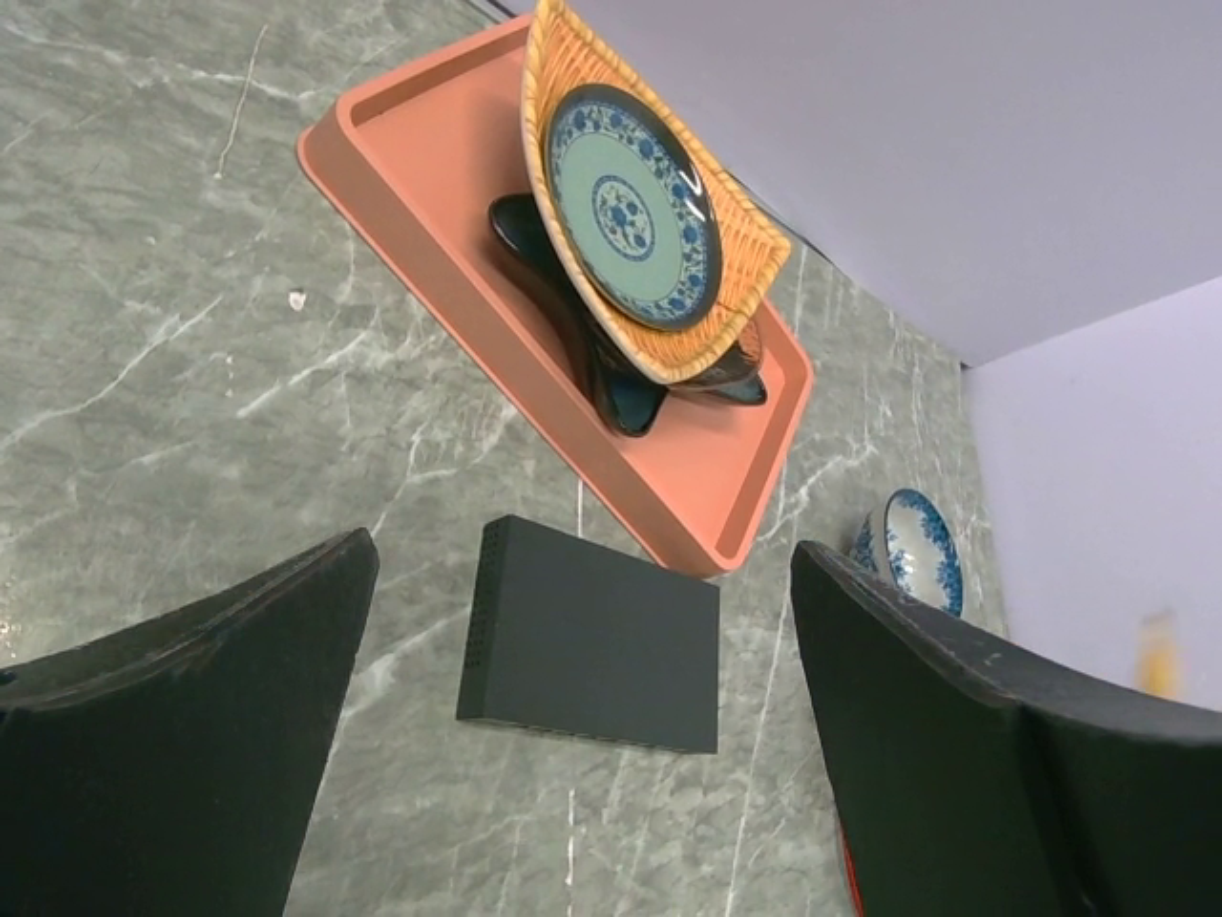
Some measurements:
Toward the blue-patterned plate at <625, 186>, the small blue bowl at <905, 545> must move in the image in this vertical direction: up.
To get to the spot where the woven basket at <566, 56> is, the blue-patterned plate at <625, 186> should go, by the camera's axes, 1.3 inches left, 2.4 inches up and 1.5 inches back.
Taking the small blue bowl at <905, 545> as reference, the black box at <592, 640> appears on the left side in the photo.
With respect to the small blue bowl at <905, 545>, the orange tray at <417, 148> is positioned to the left in the frame.
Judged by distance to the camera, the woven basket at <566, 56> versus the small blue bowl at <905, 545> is closer.
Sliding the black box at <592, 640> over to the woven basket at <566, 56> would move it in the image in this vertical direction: up.
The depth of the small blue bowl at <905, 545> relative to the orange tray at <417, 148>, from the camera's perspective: farther.
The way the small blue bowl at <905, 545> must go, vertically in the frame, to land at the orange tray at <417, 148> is up.
